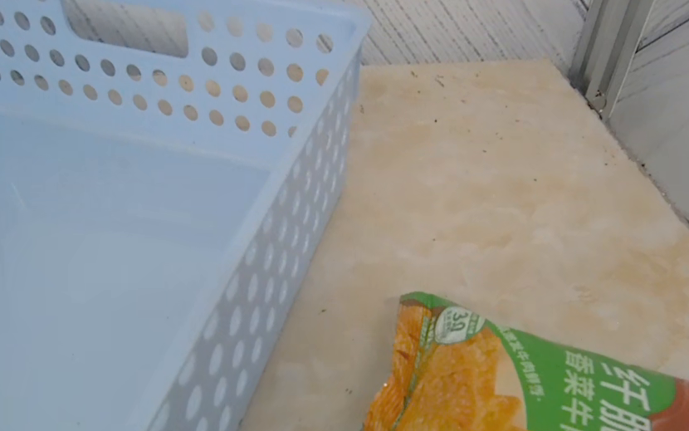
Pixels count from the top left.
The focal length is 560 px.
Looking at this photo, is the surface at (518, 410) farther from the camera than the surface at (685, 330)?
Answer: nope
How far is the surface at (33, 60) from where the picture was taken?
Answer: The surface at (33, 60) sits about 0.304 meters away.
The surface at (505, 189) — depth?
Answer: 0.300 meters from the camera.
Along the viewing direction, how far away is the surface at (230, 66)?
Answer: Looks like 0.271 meters.
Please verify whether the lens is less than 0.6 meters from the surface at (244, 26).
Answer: yep
